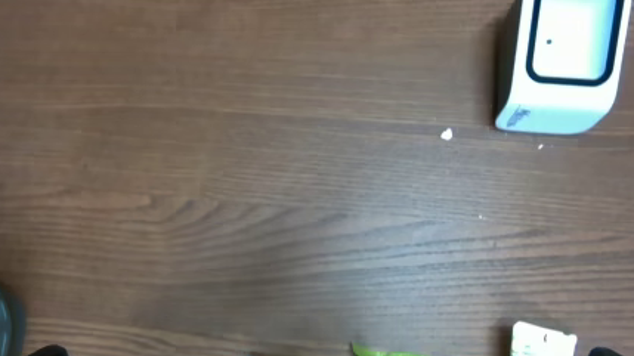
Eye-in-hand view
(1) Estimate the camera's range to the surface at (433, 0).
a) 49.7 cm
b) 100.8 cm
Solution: a) 49.7 cm
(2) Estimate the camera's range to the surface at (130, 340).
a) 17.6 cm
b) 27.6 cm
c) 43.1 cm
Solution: c) 43.1 cm
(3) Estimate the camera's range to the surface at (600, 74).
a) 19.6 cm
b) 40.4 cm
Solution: b) 40.4 cm
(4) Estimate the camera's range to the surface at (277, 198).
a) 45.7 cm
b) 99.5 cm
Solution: a) 45.7 cm
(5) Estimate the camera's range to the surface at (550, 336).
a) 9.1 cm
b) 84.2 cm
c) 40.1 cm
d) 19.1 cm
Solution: c) 40.1 cm
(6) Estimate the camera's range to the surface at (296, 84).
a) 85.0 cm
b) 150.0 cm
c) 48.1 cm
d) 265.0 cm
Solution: c) 48.1 cm
